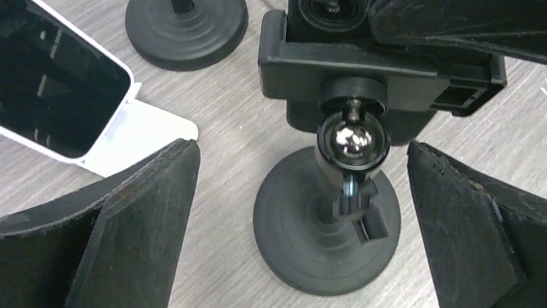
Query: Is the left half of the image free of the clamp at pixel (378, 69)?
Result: Yes.
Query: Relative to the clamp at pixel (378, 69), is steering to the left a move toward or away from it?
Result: Away from.
